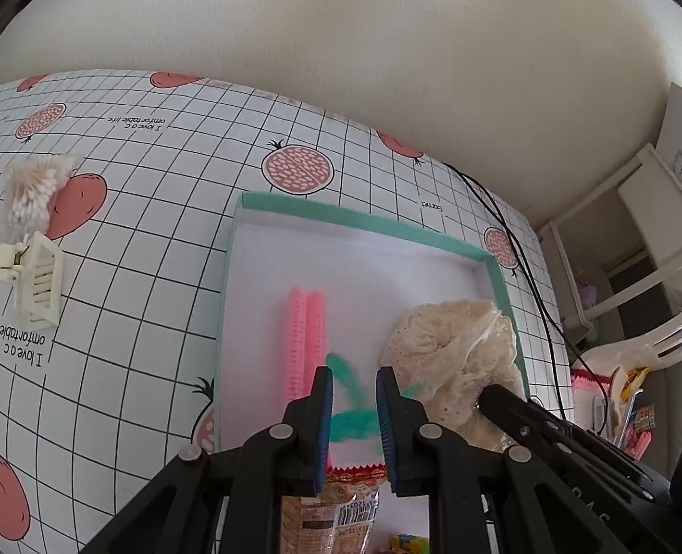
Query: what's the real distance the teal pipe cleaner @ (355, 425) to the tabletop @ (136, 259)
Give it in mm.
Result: About 173 millimeters.
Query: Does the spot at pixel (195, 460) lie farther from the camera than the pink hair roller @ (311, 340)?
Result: No.
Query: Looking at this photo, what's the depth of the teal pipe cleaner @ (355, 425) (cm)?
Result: I'd say 16.1 centimeters.
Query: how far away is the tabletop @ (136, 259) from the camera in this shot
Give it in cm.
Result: Approximately 15.7 centimeters.
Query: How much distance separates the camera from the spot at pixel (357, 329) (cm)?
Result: I'd say 19.3 centimeters.
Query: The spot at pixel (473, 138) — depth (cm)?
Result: The depth is 37.9 centimeters.
